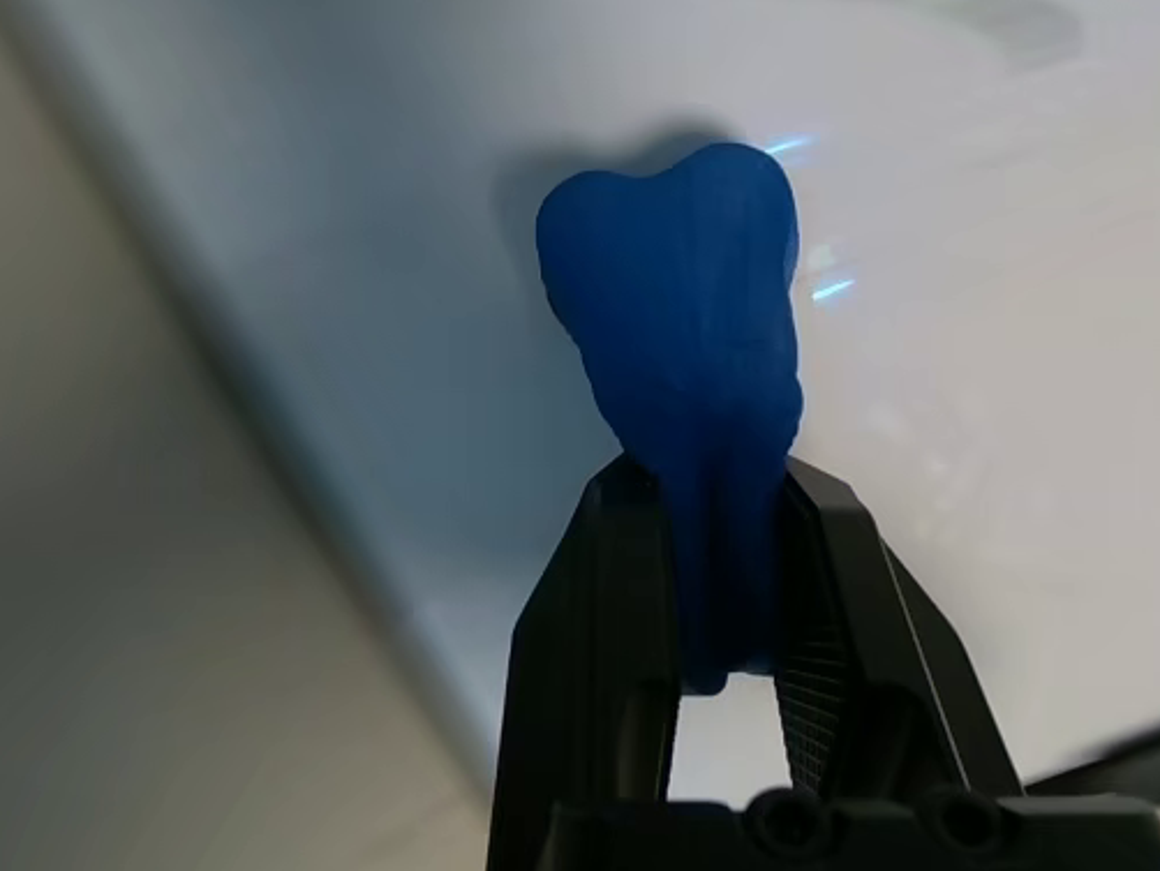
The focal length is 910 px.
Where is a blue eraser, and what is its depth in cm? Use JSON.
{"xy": [666, 266], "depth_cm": 12.5}
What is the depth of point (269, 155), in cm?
15.3
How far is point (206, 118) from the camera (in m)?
0.150
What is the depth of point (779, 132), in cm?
15.0
